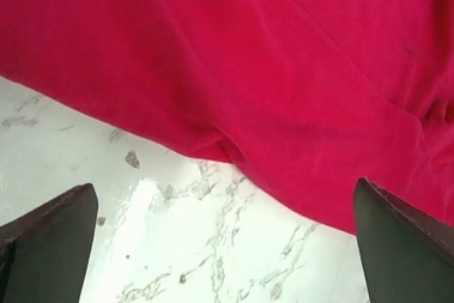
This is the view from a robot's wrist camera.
<question>Tell me how much farther the gripper must advance to line up with the red cloth at (266, 10). Measure in cm. Digits only.</question>
<answer>15.9</answer>
<question>Say whether the arm needs to shift left or right to align with the red cloth at (266, 10).</question>
<answer>right</answer>
